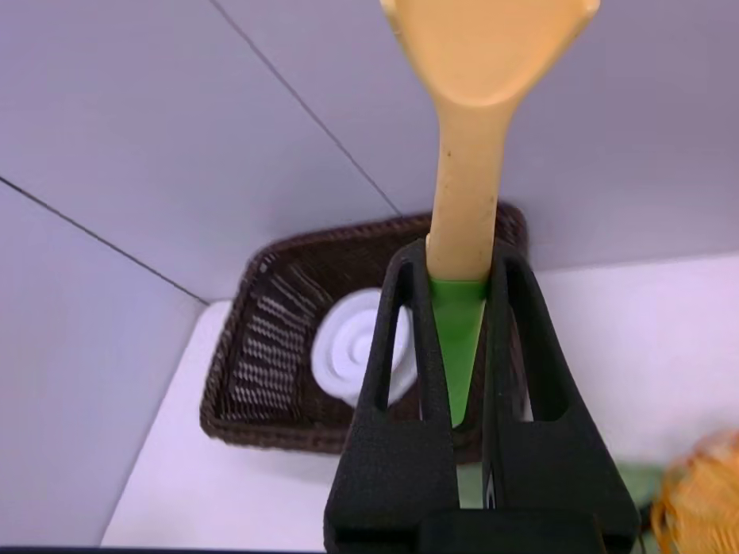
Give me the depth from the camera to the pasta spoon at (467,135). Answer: about 3.8 in
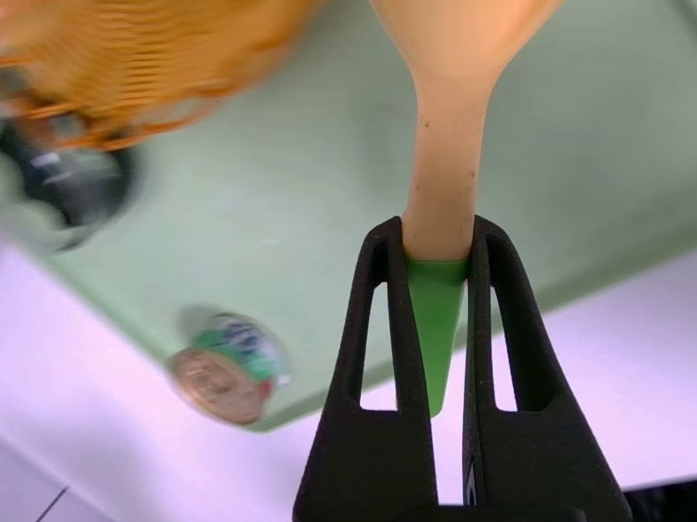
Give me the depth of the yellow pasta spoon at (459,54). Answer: about 3.6 in
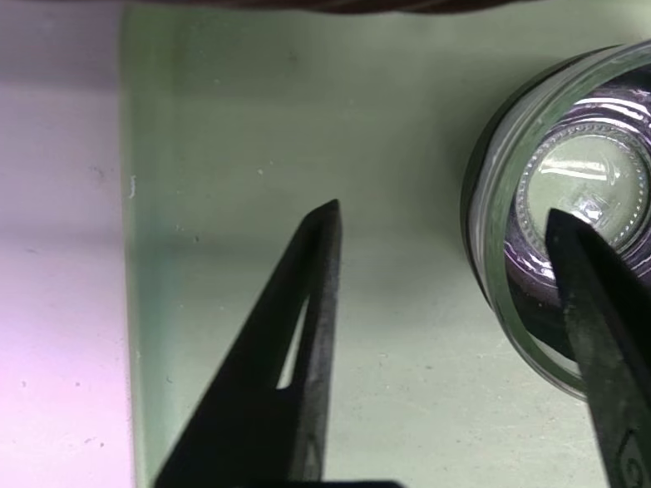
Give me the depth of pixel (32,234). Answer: about 6.3 in
